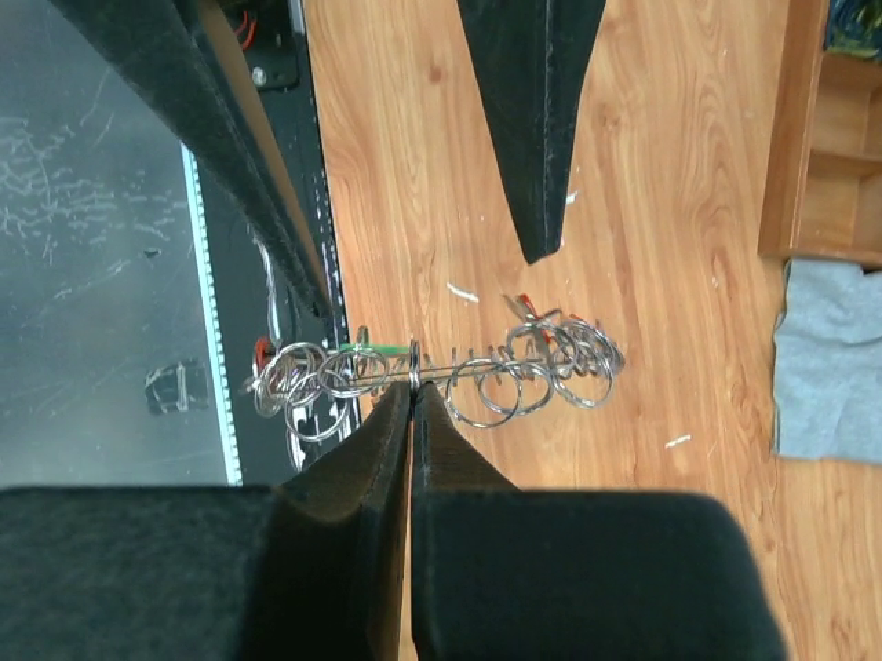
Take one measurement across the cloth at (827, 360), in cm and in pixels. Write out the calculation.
Physical size ≈ 18.2 cm
Edge pixels: (827, 262), (827, 456)
Apparent size = 456 − 262 = 194 px
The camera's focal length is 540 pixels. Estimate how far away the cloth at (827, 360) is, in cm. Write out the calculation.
Distance from the camera = focal length × physical size / apparent size = 540 × 18.2 / 194 = 50.7 cm
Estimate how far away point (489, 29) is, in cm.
11.2
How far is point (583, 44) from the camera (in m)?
0.10
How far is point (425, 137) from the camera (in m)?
0.51
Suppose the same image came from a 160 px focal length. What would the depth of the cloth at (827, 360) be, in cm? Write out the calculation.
Distance from the camera = focal length × physical size / apparent size = 160 × 18.2 / 194 = 15.0 cm
